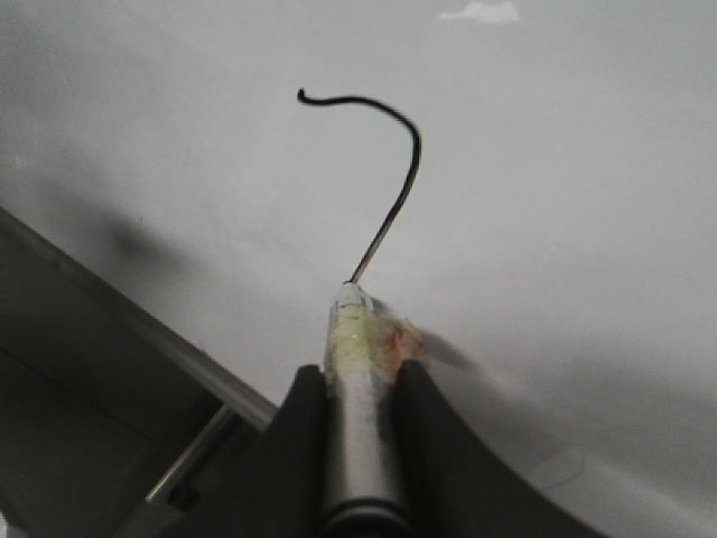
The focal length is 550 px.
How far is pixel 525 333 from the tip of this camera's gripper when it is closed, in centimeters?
6.5

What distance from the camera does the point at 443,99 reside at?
155mm

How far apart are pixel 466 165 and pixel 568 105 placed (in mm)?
32

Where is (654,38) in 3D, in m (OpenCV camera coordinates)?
(0.062, -0.046, 0.117)

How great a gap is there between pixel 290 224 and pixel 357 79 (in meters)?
0.068

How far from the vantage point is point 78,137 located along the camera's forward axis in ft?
1.095

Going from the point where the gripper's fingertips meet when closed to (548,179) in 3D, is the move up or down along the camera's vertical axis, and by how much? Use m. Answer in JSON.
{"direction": "up", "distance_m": 0.052}

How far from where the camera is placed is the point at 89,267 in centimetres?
39.0

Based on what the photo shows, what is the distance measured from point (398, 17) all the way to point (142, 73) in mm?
153

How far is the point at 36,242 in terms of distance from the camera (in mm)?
453

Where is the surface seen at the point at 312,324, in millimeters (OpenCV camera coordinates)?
(-21, 28, 229)

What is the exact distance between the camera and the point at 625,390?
0.146 meters

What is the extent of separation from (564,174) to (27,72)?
363mm

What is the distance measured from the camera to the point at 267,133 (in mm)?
210

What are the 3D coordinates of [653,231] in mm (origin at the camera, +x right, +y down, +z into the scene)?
(68, -6, 128)

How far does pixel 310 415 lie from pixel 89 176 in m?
0.307

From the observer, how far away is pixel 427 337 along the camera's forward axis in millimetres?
188

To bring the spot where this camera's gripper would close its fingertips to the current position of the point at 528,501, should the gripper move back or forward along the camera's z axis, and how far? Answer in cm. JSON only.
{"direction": "back", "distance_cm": 5.1}

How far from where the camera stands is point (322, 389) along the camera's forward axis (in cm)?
10.1

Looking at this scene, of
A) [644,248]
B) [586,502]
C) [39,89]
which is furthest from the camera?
[39,89]

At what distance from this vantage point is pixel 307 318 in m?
0.230

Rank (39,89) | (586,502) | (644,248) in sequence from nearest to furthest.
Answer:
(644,248), (586,502), (39,89)

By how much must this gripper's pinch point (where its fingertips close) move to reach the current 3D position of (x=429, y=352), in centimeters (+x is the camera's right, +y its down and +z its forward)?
(2.3, 0.1, 7.4)

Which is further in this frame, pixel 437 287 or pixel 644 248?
pixel 437 287

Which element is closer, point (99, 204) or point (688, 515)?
point (688, 515)

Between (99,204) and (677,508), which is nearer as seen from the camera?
(677,508)
